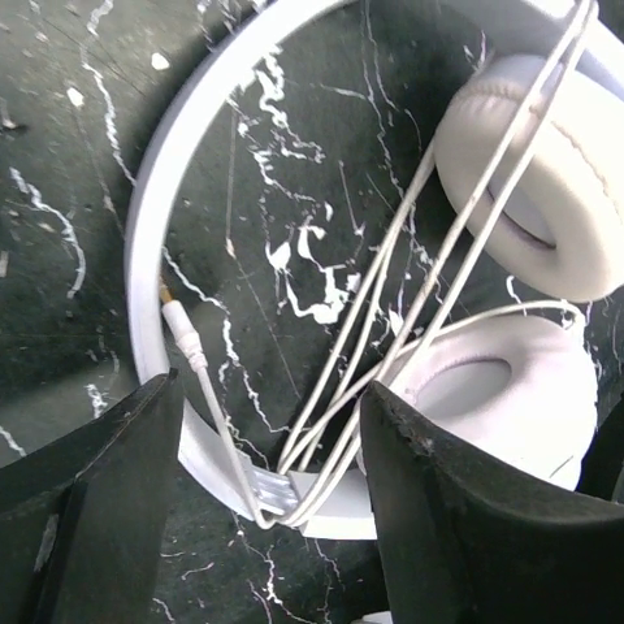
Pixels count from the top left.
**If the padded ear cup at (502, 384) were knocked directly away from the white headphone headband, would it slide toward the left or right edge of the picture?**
right

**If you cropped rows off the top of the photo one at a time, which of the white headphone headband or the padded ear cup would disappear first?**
the white headphone headband

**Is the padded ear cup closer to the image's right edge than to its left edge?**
yes

